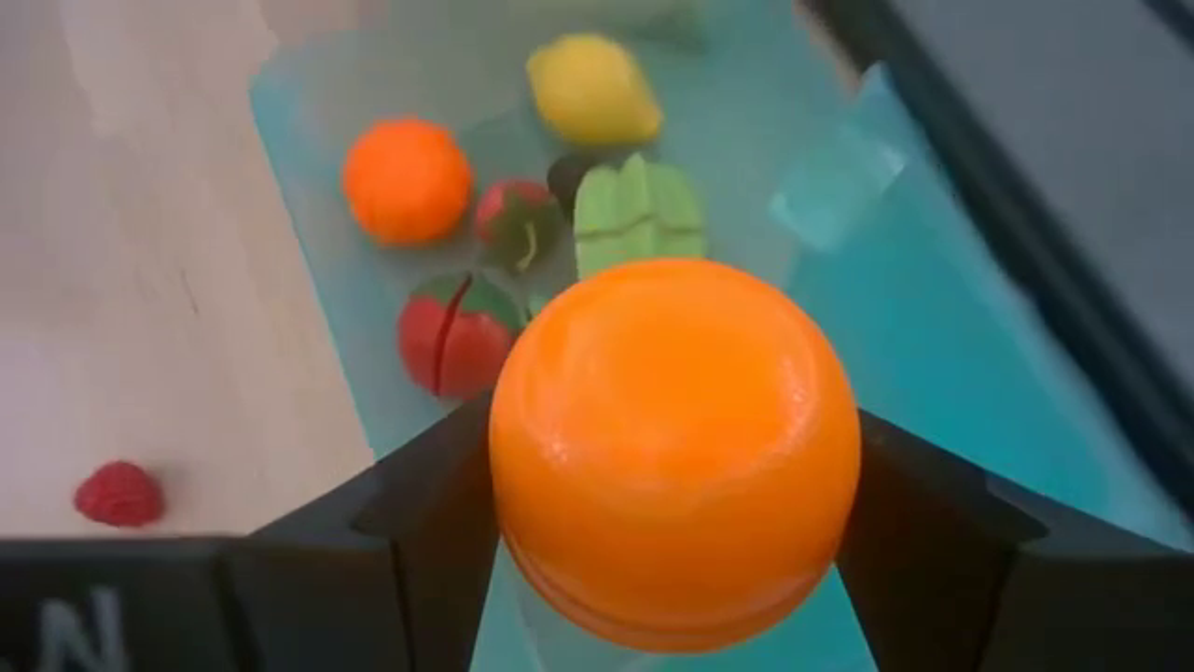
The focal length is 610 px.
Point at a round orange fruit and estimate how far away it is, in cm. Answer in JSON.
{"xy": [676, 448], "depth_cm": 7.6}
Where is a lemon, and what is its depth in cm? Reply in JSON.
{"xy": [594, 86], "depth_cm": 24.1}
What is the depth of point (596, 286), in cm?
9.1
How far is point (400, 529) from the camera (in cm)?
6.2
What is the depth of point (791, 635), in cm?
22.0
